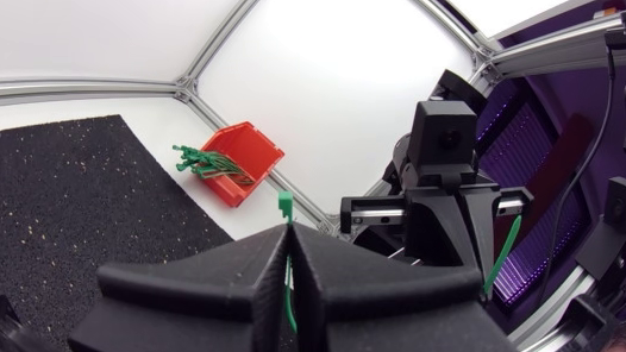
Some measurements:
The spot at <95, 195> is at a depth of 31 cm.
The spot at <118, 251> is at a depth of 29 cm.
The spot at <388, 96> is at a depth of 76 cm.
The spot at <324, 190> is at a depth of 86 cm.
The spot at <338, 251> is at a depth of 7 cm.
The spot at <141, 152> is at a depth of 46 cm.
